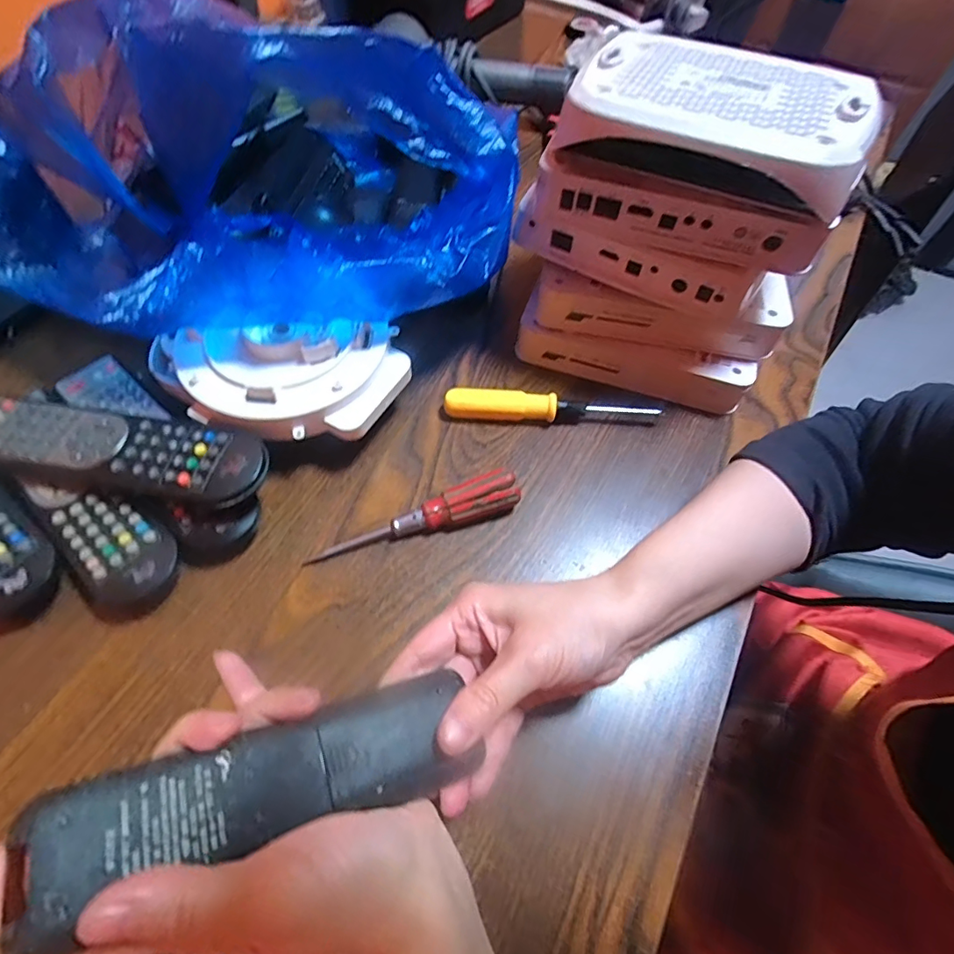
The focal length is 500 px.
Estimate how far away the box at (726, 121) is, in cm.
28.8
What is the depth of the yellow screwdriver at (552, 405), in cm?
37.2
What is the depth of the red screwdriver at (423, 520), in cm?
31.9
